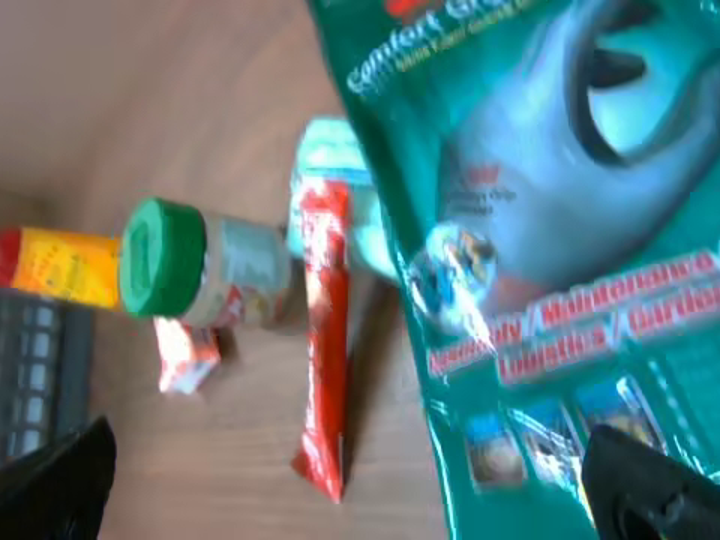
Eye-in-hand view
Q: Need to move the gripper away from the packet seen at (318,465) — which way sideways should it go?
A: right
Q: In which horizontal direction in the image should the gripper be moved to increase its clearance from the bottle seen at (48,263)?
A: right
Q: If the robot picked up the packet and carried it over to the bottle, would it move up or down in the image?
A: up
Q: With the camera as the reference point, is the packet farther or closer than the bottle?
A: closer
